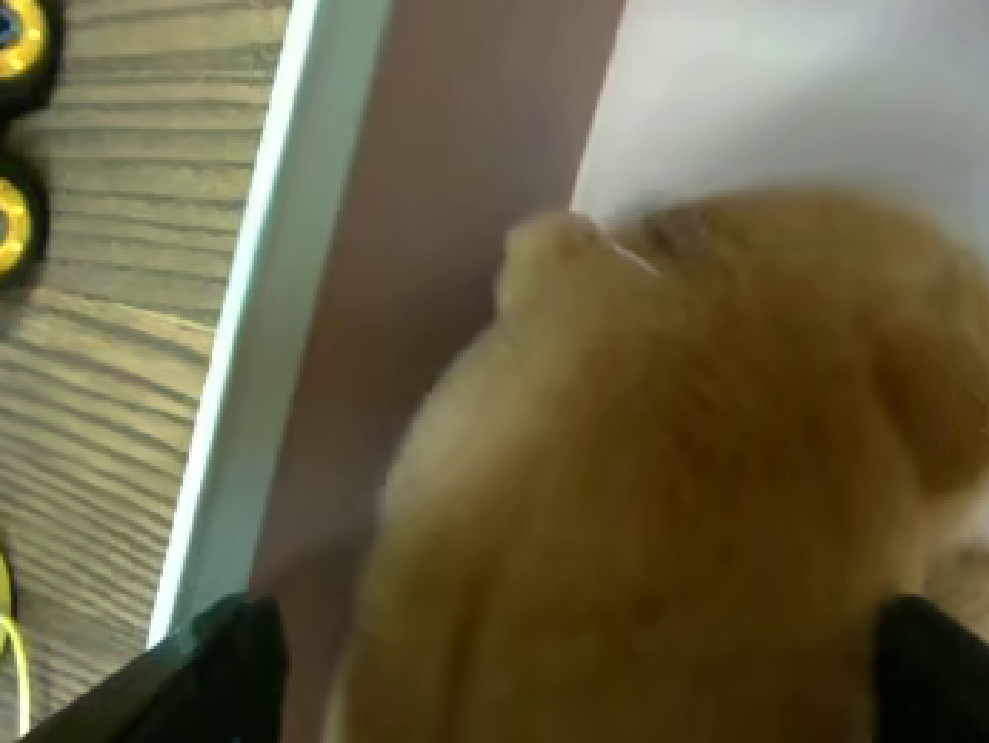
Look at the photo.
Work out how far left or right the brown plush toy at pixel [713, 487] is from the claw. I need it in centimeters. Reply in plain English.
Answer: Around 1.5 cm to the right.
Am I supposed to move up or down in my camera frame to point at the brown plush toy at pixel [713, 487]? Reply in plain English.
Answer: That's a move up.
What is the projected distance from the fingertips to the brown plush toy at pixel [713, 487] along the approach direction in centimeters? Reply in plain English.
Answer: 0.6 cm along the approach axis.
